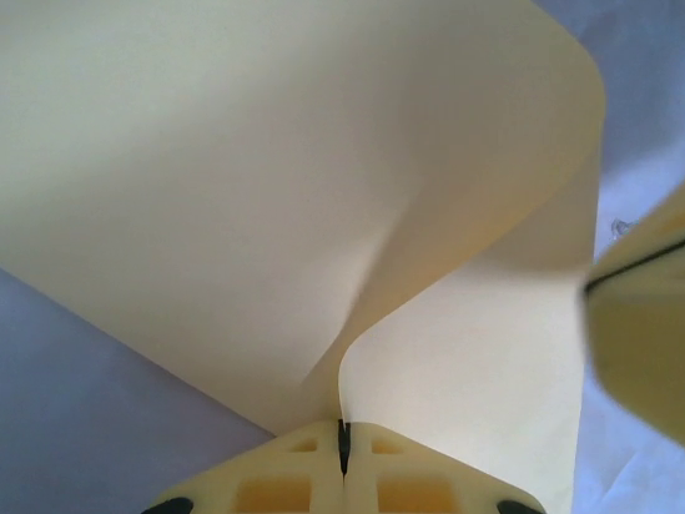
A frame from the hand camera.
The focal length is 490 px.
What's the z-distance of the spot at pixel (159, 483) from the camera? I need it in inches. 3.2 in.
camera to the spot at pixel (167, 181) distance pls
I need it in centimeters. I'd say 7.8 cm.
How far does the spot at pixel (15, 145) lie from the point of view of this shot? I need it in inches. Depth: 2.7 in.
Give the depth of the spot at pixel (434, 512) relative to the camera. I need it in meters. It's about 0.072 m away.
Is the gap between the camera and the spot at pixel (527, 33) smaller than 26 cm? yes
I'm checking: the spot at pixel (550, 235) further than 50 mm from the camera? yes
